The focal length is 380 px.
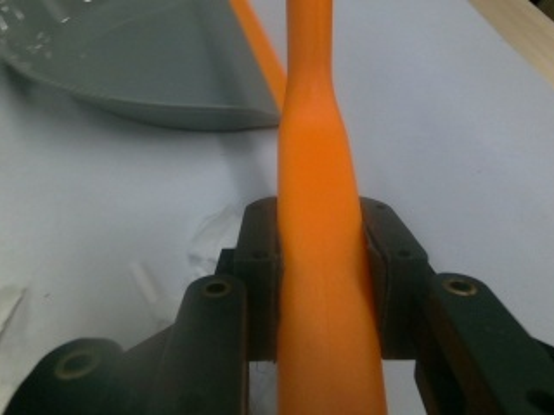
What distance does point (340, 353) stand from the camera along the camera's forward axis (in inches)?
2.72

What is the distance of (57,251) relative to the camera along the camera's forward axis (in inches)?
6.29

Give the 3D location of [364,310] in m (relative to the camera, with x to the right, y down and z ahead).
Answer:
(0.017, 0.020, 0.074)

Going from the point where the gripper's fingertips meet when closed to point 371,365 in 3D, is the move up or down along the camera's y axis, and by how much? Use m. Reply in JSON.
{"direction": "down", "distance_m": 0.023}

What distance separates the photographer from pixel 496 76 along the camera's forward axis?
0.248 metres

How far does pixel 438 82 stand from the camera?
241 mm

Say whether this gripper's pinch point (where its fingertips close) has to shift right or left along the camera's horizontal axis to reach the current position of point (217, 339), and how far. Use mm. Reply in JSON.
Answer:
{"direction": "left", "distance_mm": 19}

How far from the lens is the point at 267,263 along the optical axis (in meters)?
0.075

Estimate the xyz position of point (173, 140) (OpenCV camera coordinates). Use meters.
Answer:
(-0.054, -0.035, 0.198)

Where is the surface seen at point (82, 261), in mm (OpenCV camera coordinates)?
(-81, 23, 158)

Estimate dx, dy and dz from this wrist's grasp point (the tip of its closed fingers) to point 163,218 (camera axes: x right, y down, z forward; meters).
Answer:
(-0.062, -0.001, 0.060)

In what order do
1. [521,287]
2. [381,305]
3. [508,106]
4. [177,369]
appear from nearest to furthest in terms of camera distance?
[177,369]
[381,305]
[521,287]
[508,106]

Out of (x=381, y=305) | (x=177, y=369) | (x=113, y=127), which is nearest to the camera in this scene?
(x=177, y=369)

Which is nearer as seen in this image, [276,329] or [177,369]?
[177,369]

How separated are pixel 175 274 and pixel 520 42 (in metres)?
0.329

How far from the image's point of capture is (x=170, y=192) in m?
0.180

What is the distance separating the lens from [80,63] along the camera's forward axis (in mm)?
227

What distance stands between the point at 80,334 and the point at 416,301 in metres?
0.126

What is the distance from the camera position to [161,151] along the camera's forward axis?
0.194 m

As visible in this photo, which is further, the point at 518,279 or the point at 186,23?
the point at 186,23

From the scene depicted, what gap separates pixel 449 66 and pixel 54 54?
24.9 cm

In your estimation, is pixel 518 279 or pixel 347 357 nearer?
pixel 347 357

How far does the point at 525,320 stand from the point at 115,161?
201 mm

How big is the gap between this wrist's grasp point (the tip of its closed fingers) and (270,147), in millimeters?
96

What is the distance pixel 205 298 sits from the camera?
6.7 cm

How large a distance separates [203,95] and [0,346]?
15.1 centimetres

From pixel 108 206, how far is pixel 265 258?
124mm
